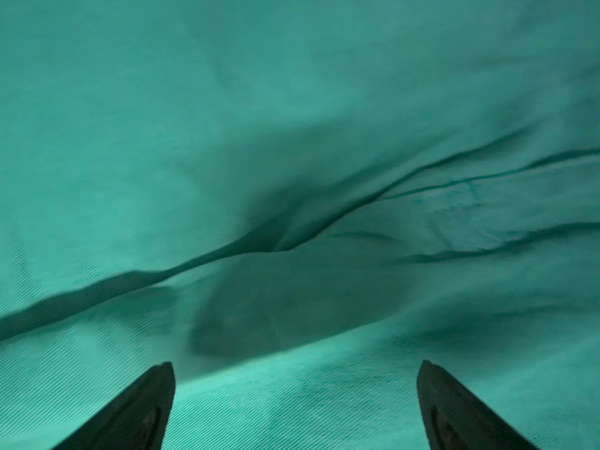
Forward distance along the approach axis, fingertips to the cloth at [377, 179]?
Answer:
64 mm
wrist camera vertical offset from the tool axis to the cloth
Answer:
Up: 52 mm
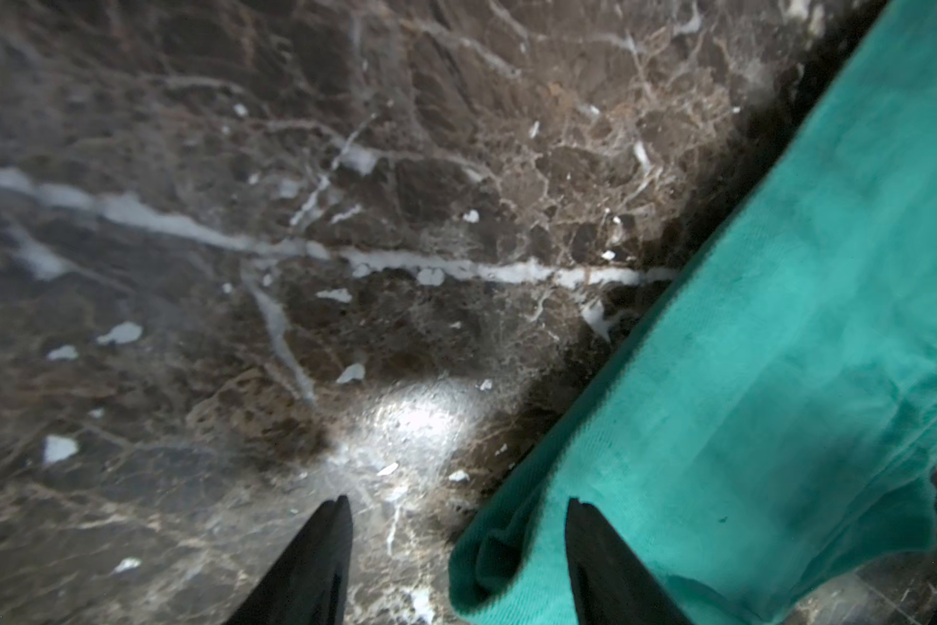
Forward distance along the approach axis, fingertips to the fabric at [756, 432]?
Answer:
59 mm
